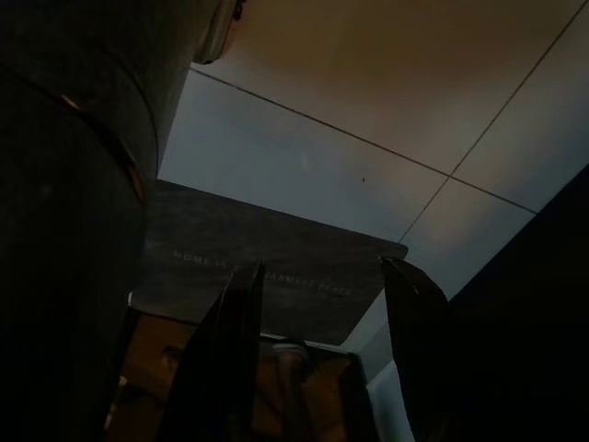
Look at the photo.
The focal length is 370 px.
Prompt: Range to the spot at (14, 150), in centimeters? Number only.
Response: 10.8

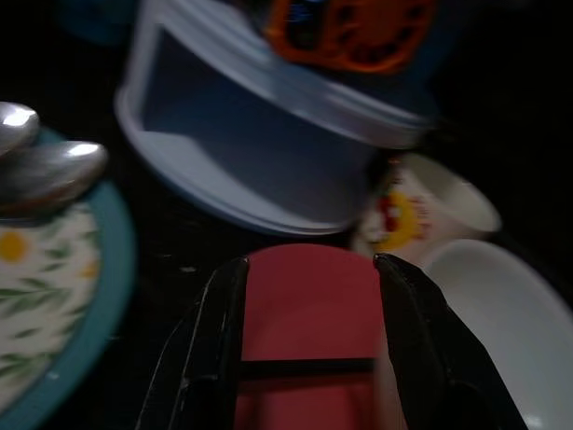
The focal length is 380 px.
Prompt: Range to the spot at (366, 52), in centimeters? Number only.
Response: 21.2

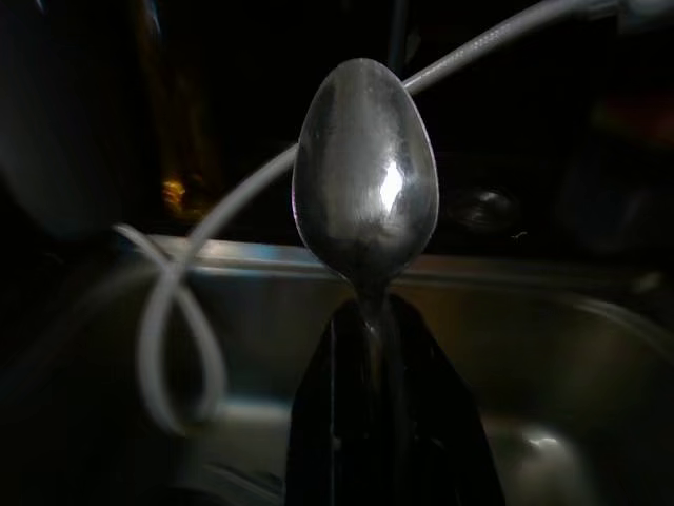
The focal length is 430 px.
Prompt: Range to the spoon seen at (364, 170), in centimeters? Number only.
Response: 10.8

